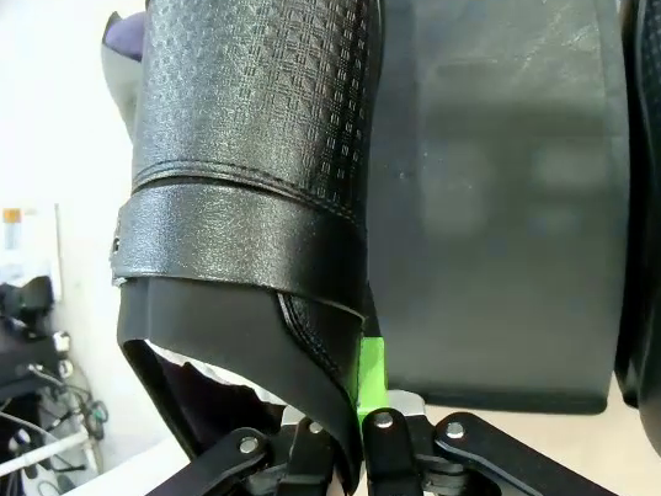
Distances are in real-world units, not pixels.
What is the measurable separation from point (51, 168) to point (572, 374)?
2.432 m

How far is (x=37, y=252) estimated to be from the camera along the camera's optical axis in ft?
6.423

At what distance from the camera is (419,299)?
0.227 metres

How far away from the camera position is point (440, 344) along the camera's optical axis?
0.756 ft

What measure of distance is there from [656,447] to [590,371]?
6.3 cm

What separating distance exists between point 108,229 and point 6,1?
2278 mm

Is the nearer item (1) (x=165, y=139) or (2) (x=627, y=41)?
(1) (x=165, y=139)

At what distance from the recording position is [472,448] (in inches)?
3.56

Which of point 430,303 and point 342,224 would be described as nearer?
point 342,224

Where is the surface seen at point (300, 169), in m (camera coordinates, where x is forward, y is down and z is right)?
(0.100, -0.018, -0.007)

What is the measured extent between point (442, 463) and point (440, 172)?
13.8 centimetres

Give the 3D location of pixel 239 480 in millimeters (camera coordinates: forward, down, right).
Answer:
(91, 53, -21)

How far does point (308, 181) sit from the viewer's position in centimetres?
10.0

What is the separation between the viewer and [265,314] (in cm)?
9.3

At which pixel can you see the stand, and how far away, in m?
(510,188), 0.188 m

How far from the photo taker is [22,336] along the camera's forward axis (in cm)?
190.4

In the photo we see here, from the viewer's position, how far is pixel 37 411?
206.0 centimetres

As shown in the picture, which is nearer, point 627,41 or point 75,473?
point 627,41
